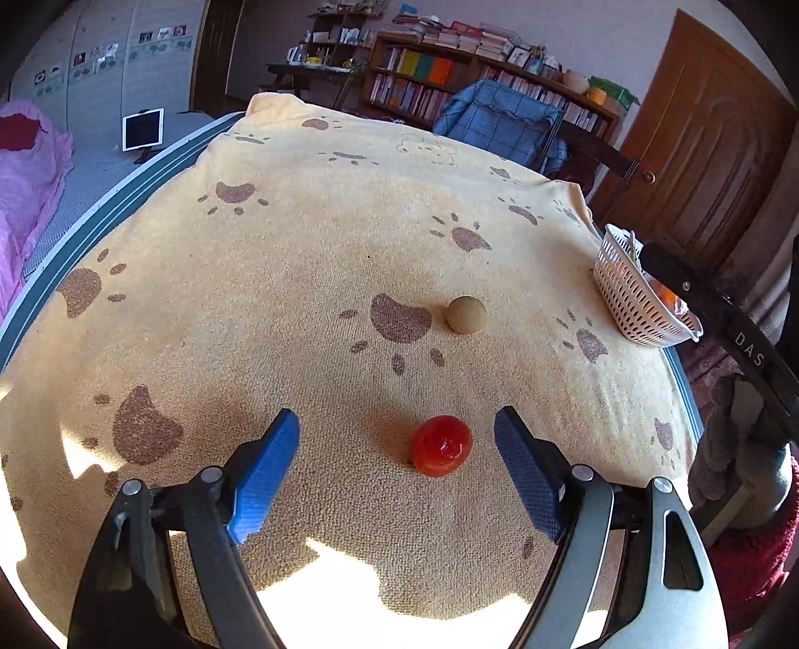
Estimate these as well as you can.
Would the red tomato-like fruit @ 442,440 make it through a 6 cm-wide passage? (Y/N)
Y.
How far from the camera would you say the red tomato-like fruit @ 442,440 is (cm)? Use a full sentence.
The camera sees the red tomato-like fruit @ 442,440 at a depth of 12.9 cm.
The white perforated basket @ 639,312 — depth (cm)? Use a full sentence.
The distance between the lens and the white perforated basket @ 639,312 is 24.9 cm.
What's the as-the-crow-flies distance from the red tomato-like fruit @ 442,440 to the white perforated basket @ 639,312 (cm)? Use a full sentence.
The actual distance between the red tomato-like fruit @ 442,440 and the white perforated basket @ 639,312 is close to 27.3 cm.
